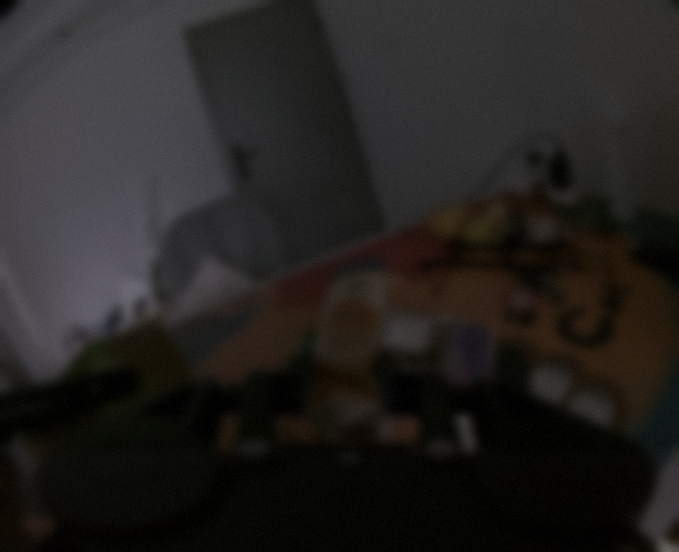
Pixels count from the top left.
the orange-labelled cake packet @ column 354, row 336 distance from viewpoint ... 13.6 centimetres
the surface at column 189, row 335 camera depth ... 51.8 centimetres
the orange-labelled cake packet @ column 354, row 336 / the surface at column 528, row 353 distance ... 21.4 centimetres
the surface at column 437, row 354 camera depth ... 30.1 centimetres
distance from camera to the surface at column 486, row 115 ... 81.0 centimetres
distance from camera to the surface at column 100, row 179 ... 153.0 centimetres
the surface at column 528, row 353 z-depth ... 26.1 centimetres
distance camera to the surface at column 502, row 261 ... 39.7 centimetres
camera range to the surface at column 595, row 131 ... 48.5 centimetres
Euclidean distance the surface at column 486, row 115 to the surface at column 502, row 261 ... 66.6 centimetres
